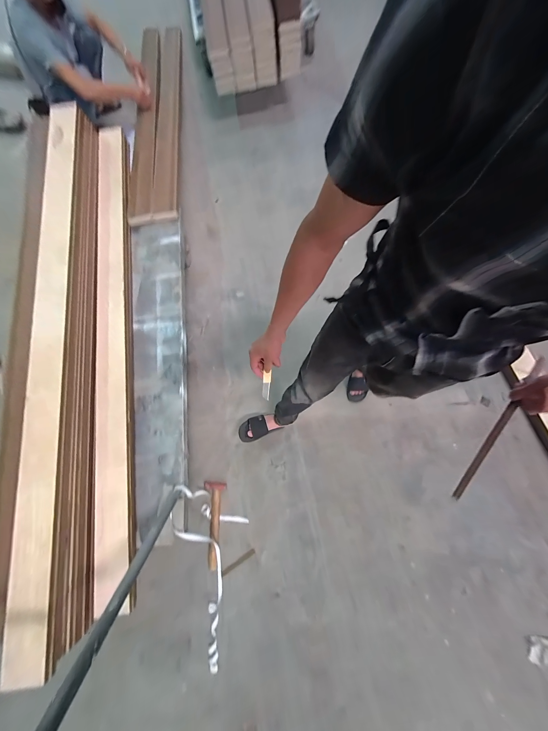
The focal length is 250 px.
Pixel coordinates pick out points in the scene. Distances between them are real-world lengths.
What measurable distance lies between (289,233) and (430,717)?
2.58 metres

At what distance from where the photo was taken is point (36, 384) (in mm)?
873

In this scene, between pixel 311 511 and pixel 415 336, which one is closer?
pixel 415 336

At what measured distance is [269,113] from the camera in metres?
1.87

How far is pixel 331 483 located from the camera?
1248 millimetres

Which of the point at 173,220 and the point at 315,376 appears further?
the point at 173,220

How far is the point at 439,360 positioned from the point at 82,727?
1727 mm

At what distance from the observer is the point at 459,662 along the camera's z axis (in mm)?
1080

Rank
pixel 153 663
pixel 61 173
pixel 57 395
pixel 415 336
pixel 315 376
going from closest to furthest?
pixel 415 336, pixel 315 376, pixel 57 395, pixel 153 663, pixel 61 173

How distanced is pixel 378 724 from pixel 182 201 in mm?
2803

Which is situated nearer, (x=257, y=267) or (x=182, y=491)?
(x=182, y=491)

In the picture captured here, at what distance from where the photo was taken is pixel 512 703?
101.3 centimetres

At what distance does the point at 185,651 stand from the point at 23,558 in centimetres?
82.3

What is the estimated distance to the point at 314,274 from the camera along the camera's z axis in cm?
45.4

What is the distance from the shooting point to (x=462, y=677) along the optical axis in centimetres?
105.7

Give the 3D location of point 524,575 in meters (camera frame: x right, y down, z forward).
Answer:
(1.070, 0.897, 1.067)

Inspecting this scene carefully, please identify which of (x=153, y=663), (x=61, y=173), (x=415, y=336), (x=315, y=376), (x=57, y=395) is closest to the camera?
(x=415, y=336)

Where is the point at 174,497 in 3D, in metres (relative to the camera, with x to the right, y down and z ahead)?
(-0.370, 0.493, 0.930)

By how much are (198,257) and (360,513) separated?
167.5cm

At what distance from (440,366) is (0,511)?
1.37 meters

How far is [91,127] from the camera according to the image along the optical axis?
1.28 m

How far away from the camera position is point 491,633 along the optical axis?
104.3 centimetres

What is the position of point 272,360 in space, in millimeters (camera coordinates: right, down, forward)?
(-4, -13, 618)
